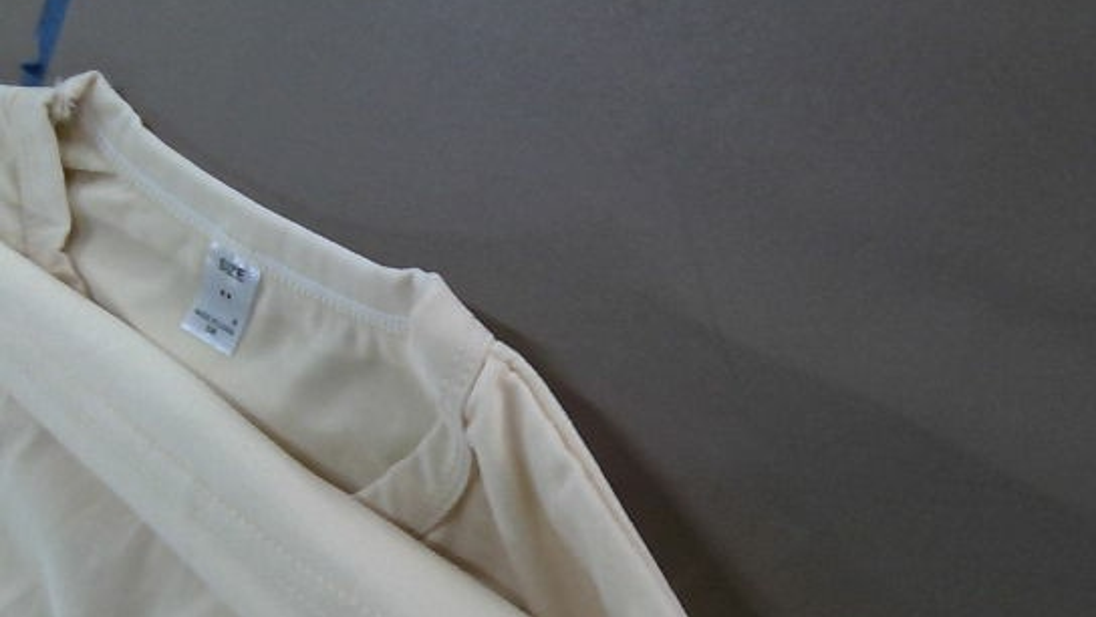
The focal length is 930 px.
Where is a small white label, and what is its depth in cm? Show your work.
Position in the image: (216, 317)
Endpoints: (207, 341), (239, 256)
Span in the image = √((239 − 207)² + (341 − 256)²) = 91 px
Physical span ≈ 2.6 cm
Depth = focal length × physical span / span in the image = 930 × 2.6 / 91 = 26.6 cm
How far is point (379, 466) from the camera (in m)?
0.237
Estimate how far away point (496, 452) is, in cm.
21.0
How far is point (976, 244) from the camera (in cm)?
18.6
